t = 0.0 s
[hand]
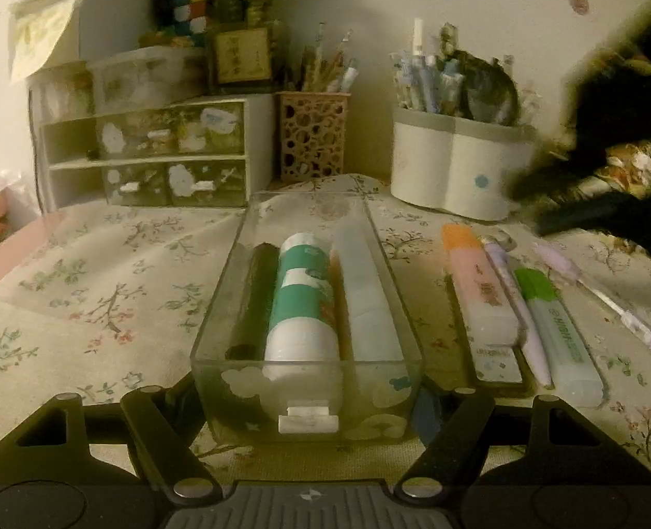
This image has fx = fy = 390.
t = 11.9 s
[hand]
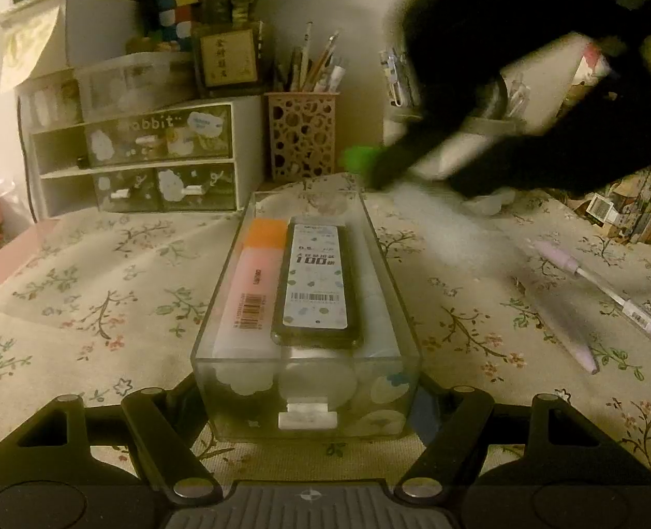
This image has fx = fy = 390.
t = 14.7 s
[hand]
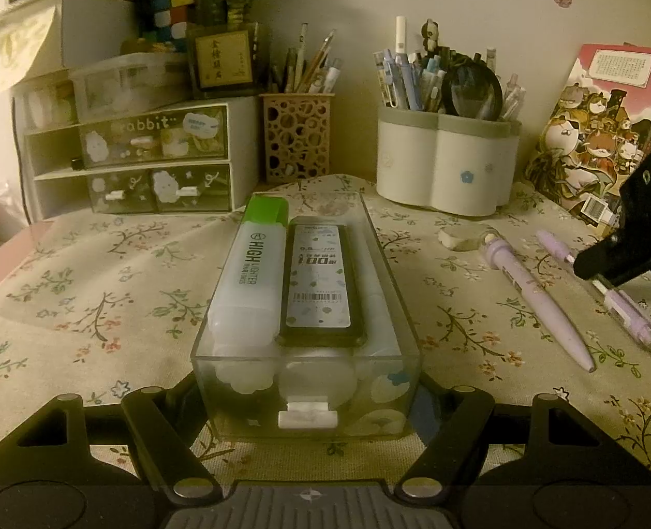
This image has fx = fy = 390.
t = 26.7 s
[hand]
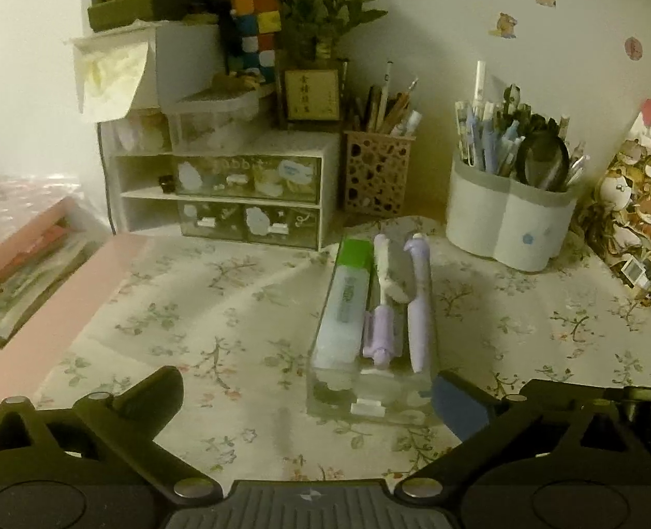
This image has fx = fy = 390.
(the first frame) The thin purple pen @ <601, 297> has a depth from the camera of 22 cm.
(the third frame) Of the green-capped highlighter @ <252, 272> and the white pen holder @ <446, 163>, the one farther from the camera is the white pen holder.
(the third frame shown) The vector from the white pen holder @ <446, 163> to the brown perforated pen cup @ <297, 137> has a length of 16 cm.
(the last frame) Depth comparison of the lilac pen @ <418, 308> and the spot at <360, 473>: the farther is the lilac pen @ <418, 308>.
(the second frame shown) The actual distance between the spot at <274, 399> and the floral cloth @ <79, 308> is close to 15 cm.
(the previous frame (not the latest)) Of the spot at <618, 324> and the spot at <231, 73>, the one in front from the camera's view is the spot at <618, 324>.
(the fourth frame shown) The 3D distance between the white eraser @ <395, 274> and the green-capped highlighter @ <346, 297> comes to 3 cm.
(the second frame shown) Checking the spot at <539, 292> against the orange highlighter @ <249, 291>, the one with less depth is the orange highlighter @ <249, 291>.
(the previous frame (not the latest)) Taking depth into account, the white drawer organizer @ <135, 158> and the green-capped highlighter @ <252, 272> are 23 cm apart.
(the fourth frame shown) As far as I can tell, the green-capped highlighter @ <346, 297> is 23 cm from the camera.
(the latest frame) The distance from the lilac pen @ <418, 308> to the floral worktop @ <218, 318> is 15 cm.
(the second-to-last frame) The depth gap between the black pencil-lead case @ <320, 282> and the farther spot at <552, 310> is 4 cm.
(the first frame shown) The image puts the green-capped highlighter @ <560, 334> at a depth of 17 cm.
